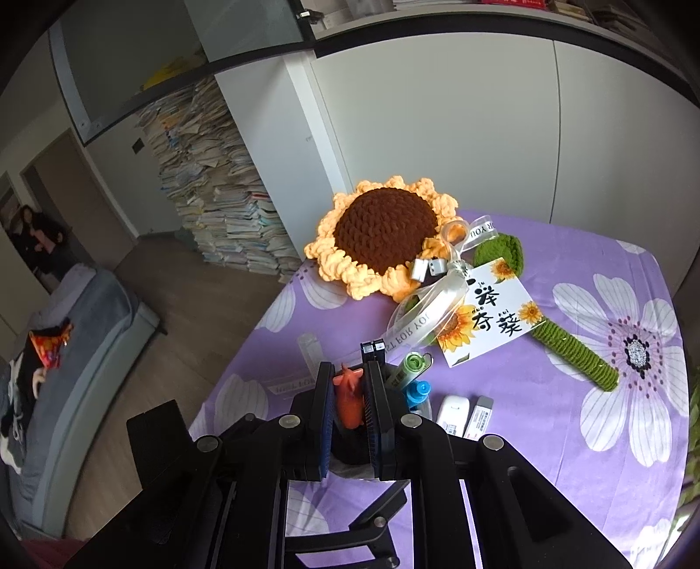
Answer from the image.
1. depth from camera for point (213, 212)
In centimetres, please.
112.8 centimetres
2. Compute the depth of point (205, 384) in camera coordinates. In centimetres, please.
96.3 centimetres
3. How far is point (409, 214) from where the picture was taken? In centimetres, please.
29.6 centimetres
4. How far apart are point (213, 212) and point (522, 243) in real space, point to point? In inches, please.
49.3 inches
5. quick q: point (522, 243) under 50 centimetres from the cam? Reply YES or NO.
YES
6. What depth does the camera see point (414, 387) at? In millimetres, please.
110 millimetres
